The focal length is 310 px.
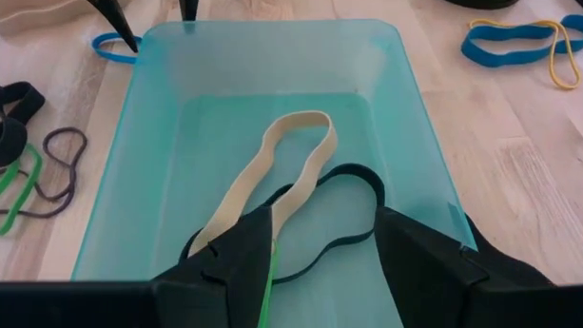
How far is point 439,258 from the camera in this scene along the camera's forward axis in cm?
6.8

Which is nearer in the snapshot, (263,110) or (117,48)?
(263,110)

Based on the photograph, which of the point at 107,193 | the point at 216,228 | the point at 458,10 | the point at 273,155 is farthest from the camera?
the point at 458,10

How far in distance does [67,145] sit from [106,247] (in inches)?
5.33

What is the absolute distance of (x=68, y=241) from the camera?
206mm

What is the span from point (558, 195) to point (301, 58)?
0.225m

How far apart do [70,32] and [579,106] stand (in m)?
0.505

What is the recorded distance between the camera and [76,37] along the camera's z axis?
0.318 meters

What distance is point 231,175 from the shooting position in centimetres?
23.5

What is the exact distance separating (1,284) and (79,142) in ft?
0.841

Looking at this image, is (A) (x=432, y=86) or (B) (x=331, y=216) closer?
(B) (x=331, y=216)

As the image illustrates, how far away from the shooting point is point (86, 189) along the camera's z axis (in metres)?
0.226

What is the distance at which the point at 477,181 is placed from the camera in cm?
23.7

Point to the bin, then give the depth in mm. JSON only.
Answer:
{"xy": [271, 88], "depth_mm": 276}

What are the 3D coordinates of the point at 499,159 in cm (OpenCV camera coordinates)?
(16.9, -0.4, 24.8)

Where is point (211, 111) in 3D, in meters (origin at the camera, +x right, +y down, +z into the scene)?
(-0.069, -0.045, 0.268)

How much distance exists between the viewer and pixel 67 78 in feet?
0.939

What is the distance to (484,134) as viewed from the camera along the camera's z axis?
0.856ft
